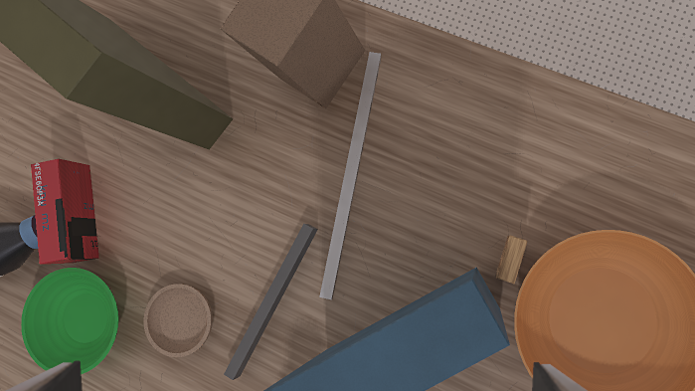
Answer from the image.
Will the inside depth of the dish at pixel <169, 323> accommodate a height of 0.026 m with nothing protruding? no
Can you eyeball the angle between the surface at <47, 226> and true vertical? roughly 90 degrees
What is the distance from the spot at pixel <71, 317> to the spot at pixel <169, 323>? roughly 0.102 m
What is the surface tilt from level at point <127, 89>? roughly 90 degrees
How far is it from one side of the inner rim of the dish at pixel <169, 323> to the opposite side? roughly 0.059 m
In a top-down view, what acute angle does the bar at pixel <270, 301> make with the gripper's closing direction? roughly 62 degrees
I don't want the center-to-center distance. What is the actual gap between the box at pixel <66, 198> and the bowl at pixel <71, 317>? roughly 0.006 m
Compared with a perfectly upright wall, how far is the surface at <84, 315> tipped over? roughly 90 degrees
